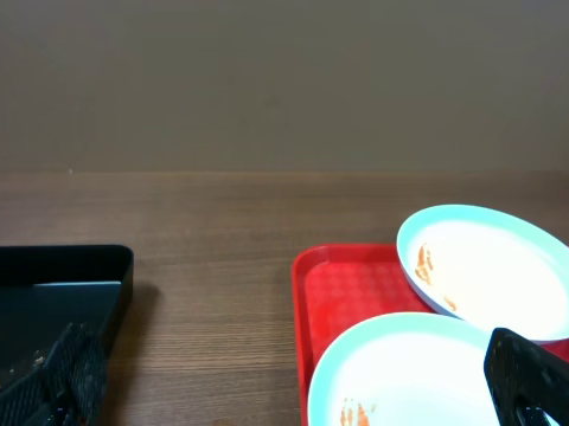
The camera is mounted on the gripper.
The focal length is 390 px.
I want to know how far the spot at x=140, y=307 is from the camera. [centimeters] No need to be exact.
Answer: about 35cm
Need depth of the spot at x=36, y=172 from the camera. [centimeters] No need to be exact.
Answer: about 60cm
What's the camera's distance to the spot at x=387, y=318? [centimeters] No need to be exact.
Answer: about 31cm
Taking depth into account, what's the distance between the spot at x=433, y=43 and the spot at x=240, y=284? [centimeters] No need to be exact.
Answer: about 43cm
the spot at x=414, y=272 or the spot at x=383, y=221 nearer to camera
Answer: the spot at x=414, y=272
From the camera, how far is the spot at x=433, y=43? [centimeters] No need to be exact.
Answer: about 54cm
